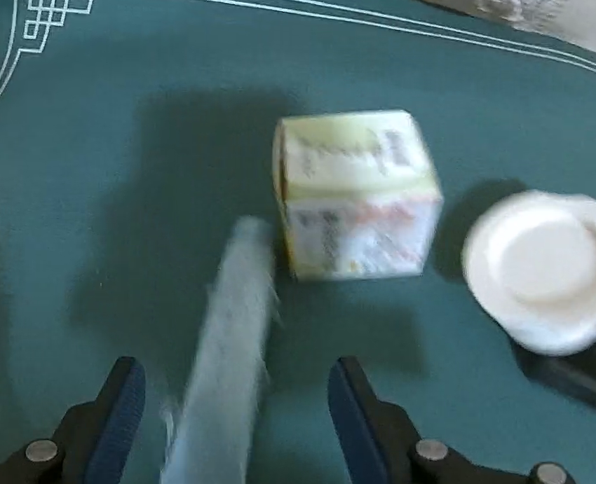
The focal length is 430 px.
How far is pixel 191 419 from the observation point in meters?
0.131

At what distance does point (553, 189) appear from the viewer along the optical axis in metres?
0.185

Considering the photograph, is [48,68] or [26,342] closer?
[26,342]

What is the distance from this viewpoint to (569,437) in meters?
0.122

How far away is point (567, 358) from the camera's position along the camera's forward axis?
126mm

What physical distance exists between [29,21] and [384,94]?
0.297 meters

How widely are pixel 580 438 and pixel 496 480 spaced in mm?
82

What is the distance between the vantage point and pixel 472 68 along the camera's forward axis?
24.4 centimetres

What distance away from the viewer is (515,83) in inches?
9.21

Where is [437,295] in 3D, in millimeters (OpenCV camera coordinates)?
(54, 20, 159)

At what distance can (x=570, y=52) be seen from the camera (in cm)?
25.6

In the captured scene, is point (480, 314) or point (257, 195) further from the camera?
point (257, 195)

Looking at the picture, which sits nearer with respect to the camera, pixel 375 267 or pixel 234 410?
pixel 234 410

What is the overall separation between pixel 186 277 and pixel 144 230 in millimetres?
35

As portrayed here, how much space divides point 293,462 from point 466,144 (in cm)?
16.8

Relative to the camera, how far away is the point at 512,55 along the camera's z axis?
25.3cm

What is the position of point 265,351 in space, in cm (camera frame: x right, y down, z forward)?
(-1.1, 4.0, 15.2)

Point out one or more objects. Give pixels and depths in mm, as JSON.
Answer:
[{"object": "yellow-white box", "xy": [356, 199], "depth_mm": 133}, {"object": "white lid", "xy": [552, 263], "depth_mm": 135}]
